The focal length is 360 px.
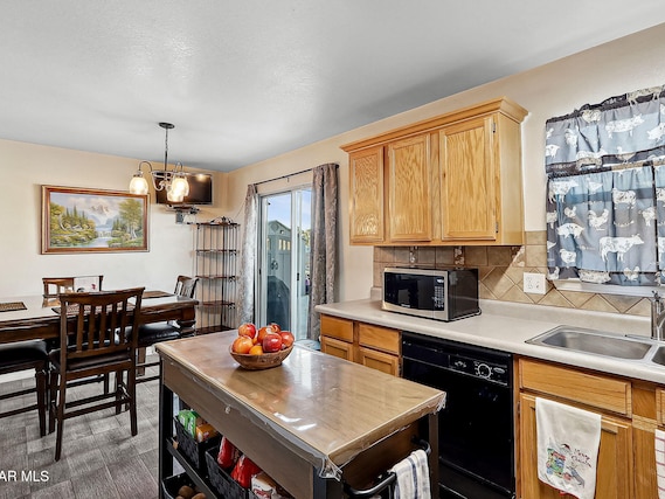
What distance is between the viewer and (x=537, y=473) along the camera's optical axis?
5.56 ft

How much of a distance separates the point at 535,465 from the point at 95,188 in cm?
510

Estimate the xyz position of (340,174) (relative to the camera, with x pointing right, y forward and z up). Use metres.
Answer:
(0.08, 3.68, 0.76)

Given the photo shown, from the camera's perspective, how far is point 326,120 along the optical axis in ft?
11.0

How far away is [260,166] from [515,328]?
3958mm

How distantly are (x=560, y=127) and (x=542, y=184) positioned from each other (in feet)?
1.12

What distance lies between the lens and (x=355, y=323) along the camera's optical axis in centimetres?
259

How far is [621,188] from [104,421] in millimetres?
3915

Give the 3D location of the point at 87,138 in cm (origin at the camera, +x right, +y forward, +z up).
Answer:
(-261, 392, 118)

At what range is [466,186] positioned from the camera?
2.30 metres

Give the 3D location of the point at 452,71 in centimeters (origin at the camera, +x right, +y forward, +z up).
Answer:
(80, 240, 118)

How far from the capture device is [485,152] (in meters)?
2.19

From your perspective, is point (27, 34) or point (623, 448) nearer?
point (623, 448)

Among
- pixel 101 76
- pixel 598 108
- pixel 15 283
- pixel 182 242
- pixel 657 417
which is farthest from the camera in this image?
pixel 182 242

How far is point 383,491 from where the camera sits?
42.4 inches

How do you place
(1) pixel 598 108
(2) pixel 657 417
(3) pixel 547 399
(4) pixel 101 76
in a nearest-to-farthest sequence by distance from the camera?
(2) pixel 657 417, (3) pixel 547 399, (1) pixel 598 108, (4) pixel 101 76

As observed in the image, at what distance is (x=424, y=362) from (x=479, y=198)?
106 centimetres

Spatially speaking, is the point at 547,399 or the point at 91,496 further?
the point at 91,496

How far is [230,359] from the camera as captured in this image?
1.61 metres

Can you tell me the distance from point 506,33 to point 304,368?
2.04 metres

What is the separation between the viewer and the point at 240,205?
5.50m

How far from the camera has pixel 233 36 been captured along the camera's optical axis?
6.71 ft

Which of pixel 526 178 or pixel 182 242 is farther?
pixel 182 242
